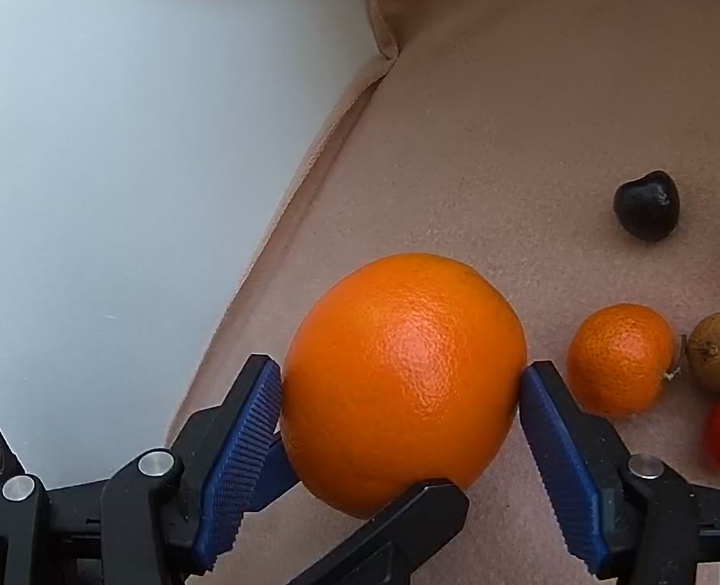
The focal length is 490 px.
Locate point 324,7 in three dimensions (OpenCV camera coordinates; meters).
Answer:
(-0.024, -0.172, 0.264)

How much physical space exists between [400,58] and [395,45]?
15mm

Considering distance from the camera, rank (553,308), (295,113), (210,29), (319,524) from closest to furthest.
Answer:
(553,308) < (319,524) < (210,29) < (295,113)

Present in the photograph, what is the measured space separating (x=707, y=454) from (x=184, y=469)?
147 mm

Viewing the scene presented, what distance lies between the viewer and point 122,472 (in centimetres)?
7.4

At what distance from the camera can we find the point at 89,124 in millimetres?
216

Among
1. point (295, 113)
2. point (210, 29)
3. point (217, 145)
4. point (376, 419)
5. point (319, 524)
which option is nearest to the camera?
point (376, 419)

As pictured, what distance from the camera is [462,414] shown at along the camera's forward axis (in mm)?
106

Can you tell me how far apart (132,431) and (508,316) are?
275 millimetres

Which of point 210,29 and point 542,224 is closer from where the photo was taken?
point 542,224

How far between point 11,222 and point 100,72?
9.0 centimetres

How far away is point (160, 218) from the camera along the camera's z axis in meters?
0.26

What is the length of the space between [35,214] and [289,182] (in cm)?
15.7

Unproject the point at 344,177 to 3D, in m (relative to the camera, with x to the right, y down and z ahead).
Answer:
(-0.009, -0.068, 0.286)

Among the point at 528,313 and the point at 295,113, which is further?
the point at 295,113

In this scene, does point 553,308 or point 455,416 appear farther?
point 553,308

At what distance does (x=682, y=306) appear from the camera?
143 millimetres

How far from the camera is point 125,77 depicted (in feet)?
0.71

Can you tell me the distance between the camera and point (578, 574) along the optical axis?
0.13 metres

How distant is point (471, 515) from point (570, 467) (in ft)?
0.34

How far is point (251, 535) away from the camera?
0.773ft

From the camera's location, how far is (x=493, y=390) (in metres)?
0.11

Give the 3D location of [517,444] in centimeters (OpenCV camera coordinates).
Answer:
(5.6, 5.7, 16.8)
